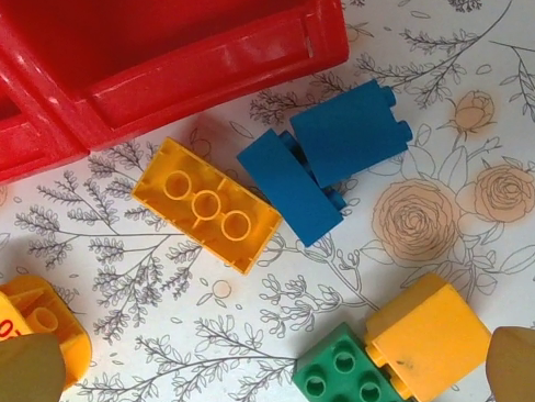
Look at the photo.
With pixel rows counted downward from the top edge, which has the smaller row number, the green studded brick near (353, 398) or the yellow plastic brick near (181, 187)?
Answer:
the yellow plastic brick
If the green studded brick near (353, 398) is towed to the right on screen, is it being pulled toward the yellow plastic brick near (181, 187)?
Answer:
no
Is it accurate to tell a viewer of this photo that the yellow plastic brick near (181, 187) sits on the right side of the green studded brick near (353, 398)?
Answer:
no
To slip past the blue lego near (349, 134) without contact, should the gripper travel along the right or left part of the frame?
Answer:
left
